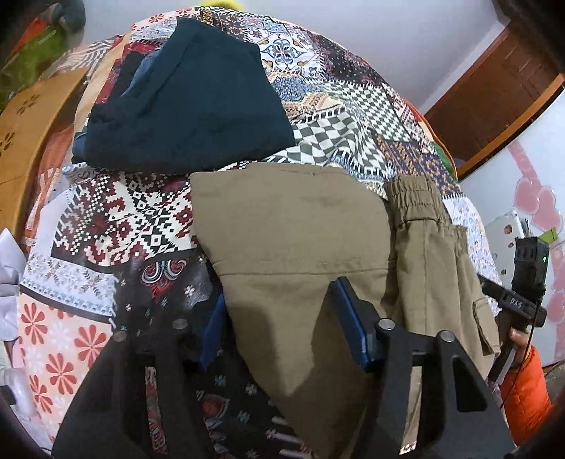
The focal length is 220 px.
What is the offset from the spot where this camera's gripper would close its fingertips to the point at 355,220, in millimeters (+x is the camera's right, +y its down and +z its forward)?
(49, -40, 12)

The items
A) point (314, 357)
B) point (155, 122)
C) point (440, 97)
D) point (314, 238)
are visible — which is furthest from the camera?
point (440, 97)

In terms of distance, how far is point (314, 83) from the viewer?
40.0 centimetres

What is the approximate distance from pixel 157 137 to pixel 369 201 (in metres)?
0.217

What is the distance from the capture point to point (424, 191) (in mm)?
151

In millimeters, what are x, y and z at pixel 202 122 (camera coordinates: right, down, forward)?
(-93, -121, 217)

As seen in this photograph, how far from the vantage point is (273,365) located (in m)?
0.090

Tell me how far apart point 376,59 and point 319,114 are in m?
1.660

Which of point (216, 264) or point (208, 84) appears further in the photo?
point (208, 84)

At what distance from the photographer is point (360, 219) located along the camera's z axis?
0.472ft

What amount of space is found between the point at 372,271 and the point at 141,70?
38.0cm

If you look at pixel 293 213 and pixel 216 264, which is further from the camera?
pixel 293 213

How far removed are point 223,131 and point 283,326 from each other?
0.213 m

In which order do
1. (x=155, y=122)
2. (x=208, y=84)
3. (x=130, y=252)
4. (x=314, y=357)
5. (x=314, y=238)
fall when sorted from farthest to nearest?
(x=208, y=84), (x=155, y=122), (x=130, y=252), (x=314, y=238), (x=314, y=357)

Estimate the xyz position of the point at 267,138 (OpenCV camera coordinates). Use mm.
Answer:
(-18, -100, 231)

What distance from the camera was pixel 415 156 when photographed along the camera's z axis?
1.296ft

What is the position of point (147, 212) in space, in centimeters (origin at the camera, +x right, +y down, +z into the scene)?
(-14.0, -1.5, 19.1)

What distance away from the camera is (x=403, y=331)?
6.8 cm

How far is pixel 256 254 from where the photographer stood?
0.378 feet

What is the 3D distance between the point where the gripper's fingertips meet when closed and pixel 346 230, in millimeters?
53

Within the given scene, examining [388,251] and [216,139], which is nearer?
[388,251]

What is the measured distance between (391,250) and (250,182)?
0.108m

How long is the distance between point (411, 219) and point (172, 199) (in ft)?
0.695

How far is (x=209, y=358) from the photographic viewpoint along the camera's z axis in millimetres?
68

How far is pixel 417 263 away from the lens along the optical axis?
122 mm

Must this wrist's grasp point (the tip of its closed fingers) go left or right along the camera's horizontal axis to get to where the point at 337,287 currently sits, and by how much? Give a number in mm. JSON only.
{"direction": "right", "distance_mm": 28}

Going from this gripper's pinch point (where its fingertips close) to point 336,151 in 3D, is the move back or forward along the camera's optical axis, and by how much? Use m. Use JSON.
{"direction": "forward", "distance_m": 0.074}
